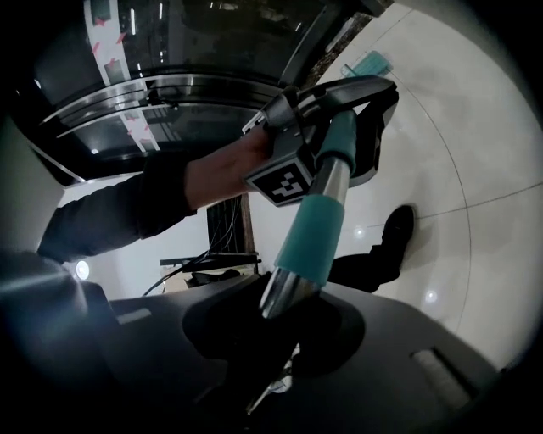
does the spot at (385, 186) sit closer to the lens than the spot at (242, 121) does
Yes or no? yes
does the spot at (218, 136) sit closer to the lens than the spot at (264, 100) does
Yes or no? no
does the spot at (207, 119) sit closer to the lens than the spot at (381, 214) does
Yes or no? no
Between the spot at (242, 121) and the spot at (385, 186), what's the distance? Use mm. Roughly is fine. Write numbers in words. one thousand two hundred sixty-three millimetres
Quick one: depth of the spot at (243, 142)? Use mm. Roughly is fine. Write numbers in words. one hundred thirty-six millimetres
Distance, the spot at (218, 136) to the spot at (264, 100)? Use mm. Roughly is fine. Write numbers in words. six hundred ten millimetres
